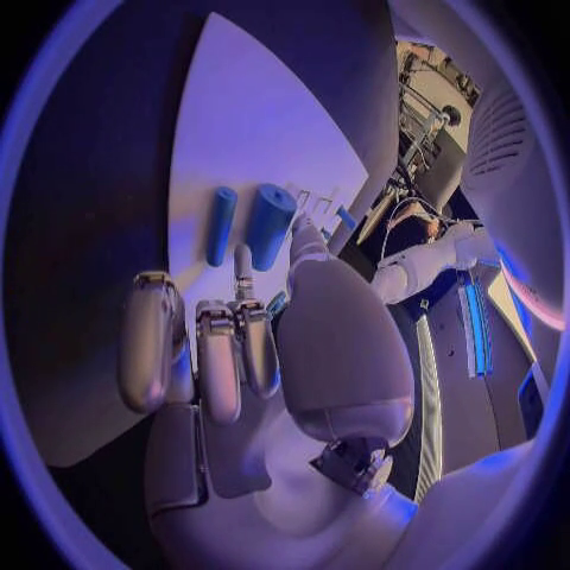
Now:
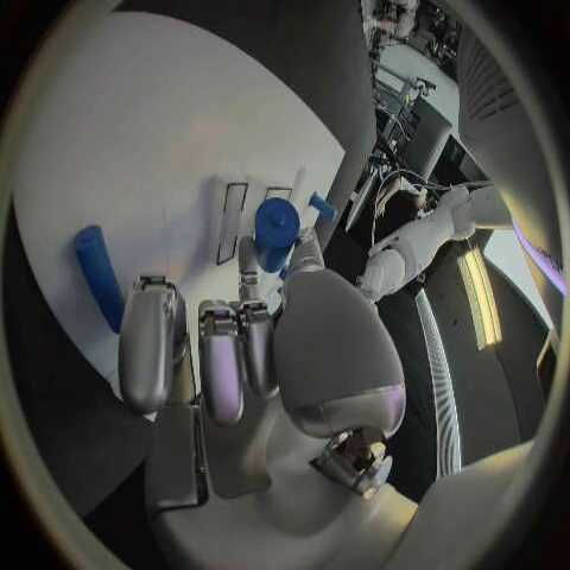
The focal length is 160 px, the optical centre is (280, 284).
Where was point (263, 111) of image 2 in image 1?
[325, 145]
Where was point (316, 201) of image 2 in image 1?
[342, 211]
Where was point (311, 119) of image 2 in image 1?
[350, 152]
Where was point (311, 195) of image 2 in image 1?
[339, 206]
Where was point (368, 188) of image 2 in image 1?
[383, 207]
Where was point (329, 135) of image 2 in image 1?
[360, 163]
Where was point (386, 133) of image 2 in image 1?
[407, 158]
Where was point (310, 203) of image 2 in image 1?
[337, 213]
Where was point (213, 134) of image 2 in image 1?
[298, 156]
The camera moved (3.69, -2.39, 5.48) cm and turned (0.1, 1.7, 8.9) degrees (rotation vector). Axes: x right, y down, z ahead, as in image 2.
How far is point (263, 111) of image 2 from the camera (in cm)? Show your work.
Same point in image 1: (325, 145)
Lens distortion: too large to triangulate
Depth by eye ≈ 8.8 cm
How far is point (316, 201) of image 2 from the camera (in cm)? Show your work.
Same point in image 1: (342, 211)
Lens distortion: too large to triangulate
Depth by eye ≈ 22.2 cm
